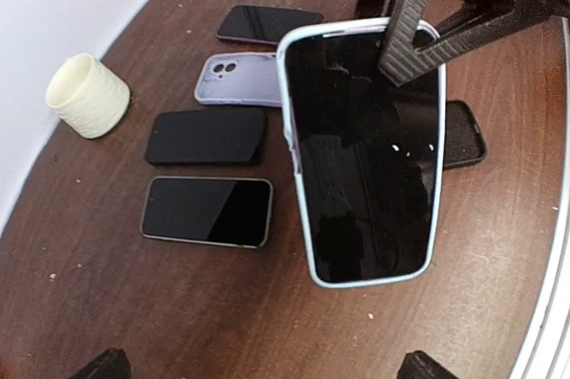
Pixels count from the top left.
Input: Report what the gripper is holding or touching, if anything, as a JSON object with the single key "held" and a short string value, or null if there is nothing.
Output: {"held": "phone in a light blue case"}
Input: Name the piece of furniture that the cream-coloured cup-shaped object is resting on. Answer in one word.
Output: Table
Input: can u tell if the bare phone @ <207, 213> is left or right of gripper
Output: Left
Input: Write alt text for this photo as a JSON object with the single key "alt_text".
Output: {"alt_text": "A black gripper holds a phone in a pale blue case above a brown wooden table, with other phones, phone cases and a cream-coloured cup-shaped object around it."}
Input: What offset, measured in the gripper's frame, separates the fingertips from the spot @ <238, 80> (cm)? Roughly is fine.
Output: 3 cm left / 6 cm up / 36 cm forward
Input: With 50 cm more along my pointing direction, would I still be short of the bare phone @ <207, 213>? Answer yes or no.
Output: No
